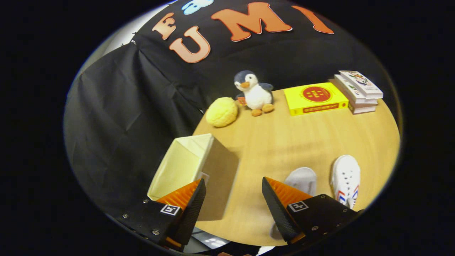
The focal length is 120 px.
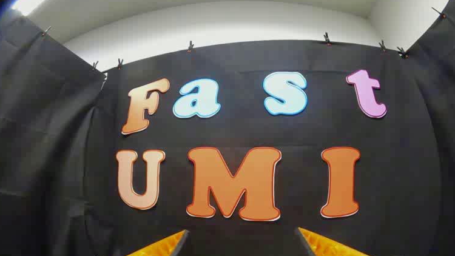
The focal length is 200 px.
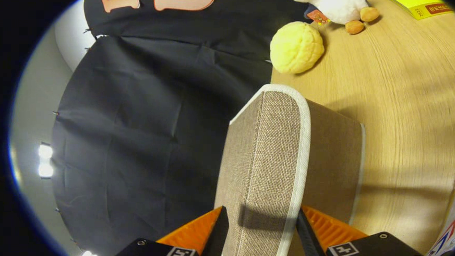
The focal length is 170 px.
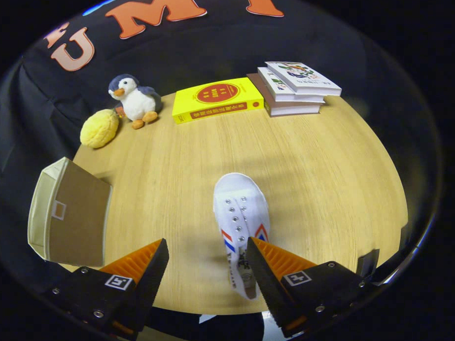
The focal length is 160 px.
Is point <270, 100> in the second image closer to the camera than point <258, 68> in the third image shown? Yes.
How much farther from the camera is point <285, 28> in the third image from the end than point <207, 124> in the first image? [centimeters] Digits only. 46.2
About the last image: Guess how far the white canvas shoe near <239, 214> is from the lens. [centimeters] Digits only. 23.4
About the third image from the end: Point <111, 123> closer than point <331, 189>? No.
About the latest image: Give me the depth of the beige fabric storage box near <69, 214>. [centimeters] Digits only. 20.1
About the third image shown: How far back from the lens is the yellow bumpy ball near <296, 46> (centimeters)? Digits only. 37.2
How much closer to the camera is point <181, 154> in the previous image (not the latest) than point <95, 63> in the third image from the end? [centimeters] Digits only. 41.5
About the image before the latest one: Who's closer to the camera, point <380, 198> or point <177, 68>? point <380, 198>
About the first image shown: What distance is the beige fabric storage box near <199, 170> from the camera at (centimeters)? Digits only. 24.2
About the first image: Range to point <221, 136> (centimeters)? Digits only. 55.5
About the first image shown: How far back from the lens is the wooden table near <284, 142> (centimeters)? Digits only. 36.7
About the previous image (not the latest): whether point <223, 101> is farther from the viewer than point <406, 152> Yes.
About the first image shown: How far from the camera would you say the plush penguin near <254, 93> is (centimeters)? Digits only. 47.7
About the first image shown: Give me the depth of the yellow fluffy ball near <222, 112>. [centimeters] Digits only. 53.0
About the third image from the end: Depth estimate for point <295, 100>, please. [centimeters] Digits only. 78.3
